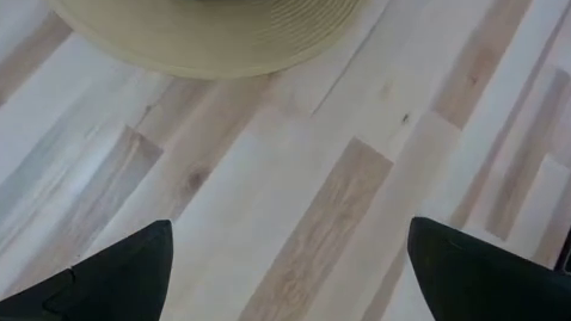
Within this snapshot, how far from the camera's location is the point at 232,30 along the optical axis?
36.9cm

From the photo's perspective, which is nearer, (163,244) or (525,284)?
(525,284)

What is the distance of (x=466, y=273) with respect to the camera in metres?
0.083

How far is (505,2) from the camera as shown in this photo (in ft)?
1.495

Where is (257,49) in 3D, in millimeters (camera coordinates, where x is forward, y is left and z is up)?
(370, 27, 106)

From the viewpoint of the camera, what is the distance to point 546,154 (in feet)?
1.368

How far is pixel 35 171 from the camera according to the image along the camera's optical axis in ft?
0.984

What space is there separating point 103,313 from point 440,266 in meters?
0.073

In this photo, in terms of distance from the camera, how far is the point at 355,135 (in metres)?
0.373

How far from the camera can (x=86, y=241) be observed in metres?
0.296

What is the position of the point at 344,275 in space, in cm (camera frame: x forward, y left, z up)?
(33.8, -5.1, -10.0)

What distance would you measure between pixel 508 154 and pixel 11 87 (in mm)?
470

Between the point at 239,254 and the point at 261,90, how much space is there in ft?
0.496

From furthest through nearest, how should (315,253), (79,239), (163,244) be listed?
(315,253) > (79,239) > (163,244)

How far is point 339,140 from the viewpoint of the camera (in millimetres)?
368

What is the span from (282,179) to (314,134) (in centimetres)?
5.4

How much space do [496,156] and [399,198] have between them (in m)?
0.117

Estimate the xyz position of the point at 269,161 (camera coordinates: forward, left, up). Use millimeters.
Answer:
(347, 15, -1)

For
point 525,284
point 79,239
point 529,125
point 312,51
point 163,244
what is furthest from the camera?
point 529,125

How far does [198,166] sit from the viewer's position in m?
0.332

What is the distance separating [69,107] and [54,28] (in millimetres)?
78

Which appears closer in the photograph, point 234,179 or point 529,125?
point 234,179

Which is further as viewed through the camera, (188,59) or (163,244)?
(188,59)
